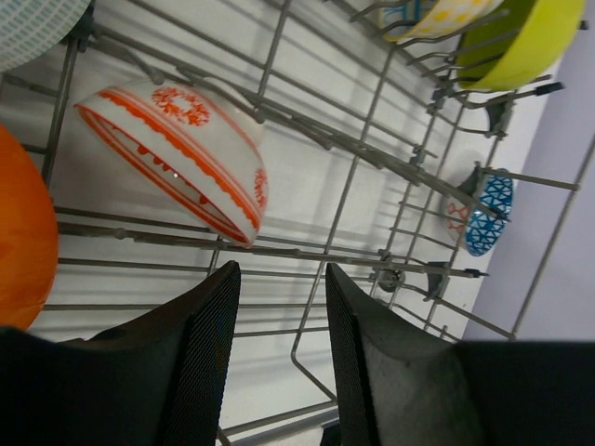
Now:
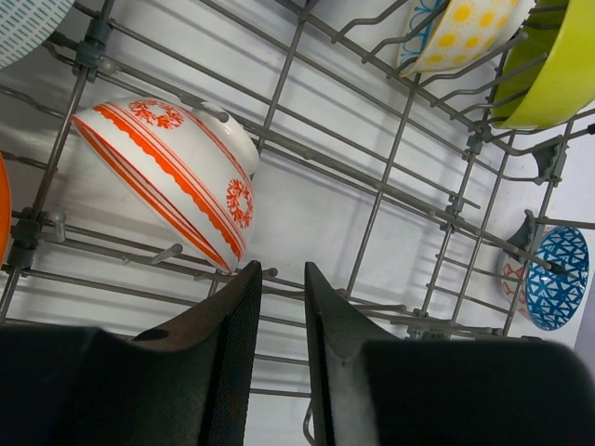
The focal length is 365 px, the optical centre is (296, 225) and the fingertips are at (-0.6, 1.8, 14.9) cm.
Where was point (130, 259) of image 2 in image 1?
[133, 236]
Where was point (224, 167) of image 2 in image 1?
[251, 160]
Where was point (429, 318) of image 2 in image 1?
[392, 258]
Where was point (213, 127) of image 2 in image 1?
[233, 115]
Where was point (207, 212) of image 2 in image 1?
[242, 206]
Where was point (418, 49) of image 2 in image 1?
[409, 16]
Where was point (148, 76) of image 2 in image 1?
[141, 44]
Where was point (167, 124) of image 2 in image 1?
[197, 121]
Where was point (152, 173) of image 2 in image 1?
[194, 176]
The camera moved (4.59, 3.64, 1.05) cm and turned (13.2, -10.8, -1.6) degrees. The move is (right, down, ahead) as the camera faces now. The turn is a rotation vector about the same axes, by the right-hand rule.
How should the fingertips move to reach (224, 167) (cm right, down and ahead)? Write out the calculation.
Match in image 1: (251, 160)
Lens distortion: small
With the camera's turn undone = (251, 160) rotated by (-13.2, 10.8, 1.6) degrees = (321, 245)
Disparity in x = 321 - 224 = 97 px
Pixels from centre = 321 - 296 = 25 px
Depth = (focal length * move right - pixels from centre * move ahead) / disparity = (365 * 4.59 - 25 * 1.05) / 97 = (1675.35 - 26.25) / 97 = 1649.1 / 97 = 17.0 cm
Right of the camera = (x - centre x) * depth / focal length = (224 - 296) * 17.0 / 365 = -3.4 cm
Down from the camera = (y - centre y) * depth / focal length = (167 - 225) * 17.0 / 365 = -2.7 cm
Offset = (right, down, depth) - fingertips = (-3.4, -2.7, 17.0) - (-0.6, 1.8, 14.9) = (-2.8, -4.5, 2.1) cm
Between the fingers? no
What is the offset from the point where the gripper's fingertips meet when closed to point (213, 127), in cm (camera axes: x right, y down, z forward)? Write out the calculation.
Match in image 1: (233, 115)
Lens distortion: small
With the camera's turn undone = (233, 115) rotated by (-13.2, 10.8, 1.6) degrees = (306, 203)
Disparity in x = 306 - 213 = 93 px
Pixels from centre = 306 - 296 = 10 px
Depth = (focal length * move right - pixels from centre * move ahead) / disparity = (365 * 4.59 - 10 * 1.05) / 93 = (1675.35 - 10.5) / 93 = 1664.85 / 93 = 17.9 cm
Right of the camera = (x - centre x) * depth / focal length = (213 - 296) * 17.9 / 365 = -4.1 cm
Down from the camera = (y - centre y) * depth / focal length = (127 - 225) * 17.9 / 365 = -4.8 cm
Offset = (right, down, depth) - fingertips = (-4.1, -4.8, 17.9) - (-0.6, 1.8, 14.9) = (-3.5, -6.6, 3.0) cm
Between the fingers? no
